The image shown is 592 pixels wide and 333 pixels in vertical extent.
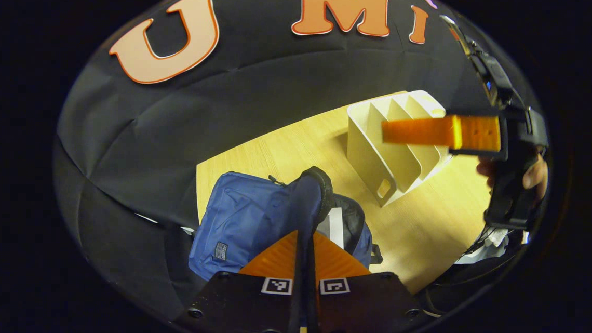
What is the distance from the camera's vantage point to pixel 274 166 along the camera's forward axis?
0.535 m

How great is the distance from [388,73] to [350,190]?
59.2cm

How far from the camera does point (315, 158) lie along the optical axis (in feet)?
1.727

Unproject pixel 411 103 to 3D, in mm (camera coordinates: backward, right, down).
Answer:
(-381, 354, -220)

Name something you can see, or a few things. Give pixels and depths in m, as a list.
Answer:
- blue schoolbag [243,221]: 0.338 m

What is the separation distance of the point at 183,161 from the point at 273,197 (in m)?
0.442

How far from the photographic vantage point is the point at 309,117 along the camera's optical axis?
2.109 ft

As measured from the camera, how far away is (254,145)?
61.0 centimetres

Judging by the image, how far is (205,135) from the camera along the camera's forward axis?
1.644 feet

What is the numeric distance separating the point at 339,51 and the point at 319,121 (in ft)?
1.052

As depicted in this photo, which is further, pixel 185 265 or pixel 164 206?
pixel 164 206

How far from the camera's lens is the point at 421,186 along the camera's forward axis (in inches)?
15.42

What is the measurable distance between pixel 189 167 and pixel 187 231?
35.4 centimetres

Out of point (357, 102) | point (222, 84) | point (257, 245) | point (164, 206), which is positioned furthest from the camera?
point (357, 102)

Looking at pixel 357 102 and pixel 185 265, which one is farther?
pixel 357 102

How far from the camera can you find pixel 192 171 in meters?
0.596

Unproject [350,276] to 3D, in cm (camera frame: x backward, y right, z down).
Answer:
(-7.1, 3.1, 7.2)

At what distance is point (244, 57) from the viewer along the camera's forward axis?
31.3 centimetres
